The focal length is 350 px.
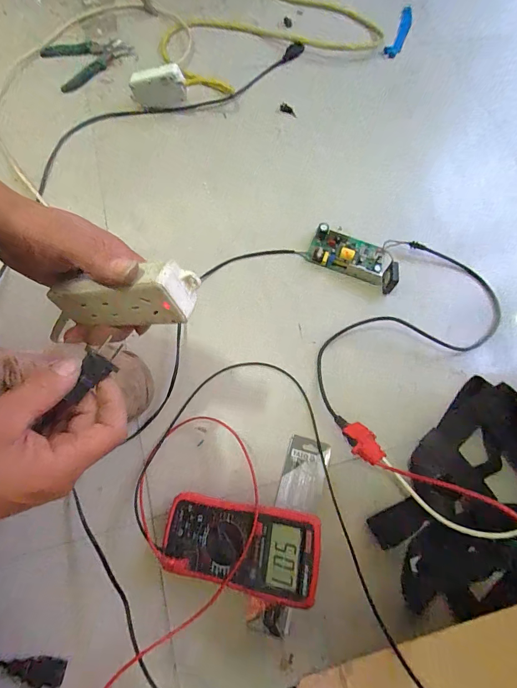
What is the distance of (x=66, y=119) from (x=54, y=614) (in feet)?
2.71

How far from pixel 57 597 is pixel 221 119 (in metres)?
0.83

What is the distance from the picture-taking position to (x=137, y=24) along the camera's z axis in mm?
726

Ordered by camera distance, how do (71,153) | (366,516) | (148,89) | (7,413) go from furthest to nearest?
(71,153), (148,89), (366,516), (7,413)

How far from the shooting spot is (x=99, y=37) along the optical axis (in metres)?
0.73

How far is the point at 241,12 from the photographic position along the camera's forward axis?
2.648 feet

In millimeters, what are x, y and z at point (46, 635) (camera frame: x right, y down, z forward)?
(-257, 354, 420)

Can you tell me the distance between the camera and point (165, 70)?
59.9 cm

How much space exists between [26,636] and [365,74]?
3.699 feet

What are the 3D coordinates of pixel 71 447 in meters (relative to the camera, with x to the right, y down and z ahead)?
(-0.122, 0.067, 0.225)

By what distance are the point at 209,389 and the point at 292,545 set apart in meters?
0.23

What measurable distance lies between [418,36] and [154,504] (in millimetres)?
1088

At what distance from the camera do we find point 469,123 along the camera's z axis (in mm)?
808

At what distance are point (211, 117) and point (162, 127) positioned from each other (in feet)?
0.32

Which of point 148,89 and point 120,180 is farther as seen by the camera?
point 120,180

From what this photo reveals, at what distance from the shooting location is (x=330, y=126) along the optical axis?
0.80m

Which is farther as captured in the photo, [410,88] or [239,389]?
[410,88]

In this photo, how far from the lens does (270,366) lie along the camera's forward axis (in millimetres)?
524

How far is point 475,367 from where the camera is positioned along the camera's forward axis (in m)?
0.53

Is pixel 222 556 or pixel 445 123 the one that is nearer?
pixel 222 556

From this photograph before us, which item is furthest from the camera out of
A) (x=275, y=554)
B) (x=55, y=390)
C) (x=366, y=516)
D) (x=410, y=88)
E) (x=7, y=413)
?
(x=410, y=88)

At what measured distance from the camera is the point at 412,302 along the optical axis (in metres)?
0.57

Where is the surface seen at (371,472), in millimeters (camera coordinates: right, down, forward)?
(157, 179, 479)
